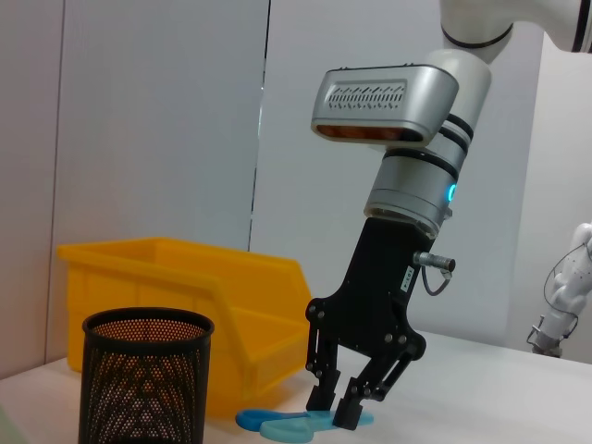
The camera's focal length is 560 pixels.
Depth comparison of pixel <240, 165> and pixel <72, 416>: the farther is pixel <240, 165>.
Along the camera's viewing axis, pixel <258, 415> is 43.1 centimeters out.
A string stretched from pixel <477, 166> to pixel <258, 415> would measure 52.2 centimeters.
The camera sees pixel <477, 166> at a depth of 80.1 centimeters.
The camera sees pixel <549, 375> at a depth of 67.5 centimeters.
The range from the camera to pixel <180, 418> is 35.4 centimeters.
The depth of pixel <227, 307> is 44.6 centimeters.
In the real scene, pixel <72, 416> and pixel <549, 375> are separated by 53.0 centimeters, point to point.
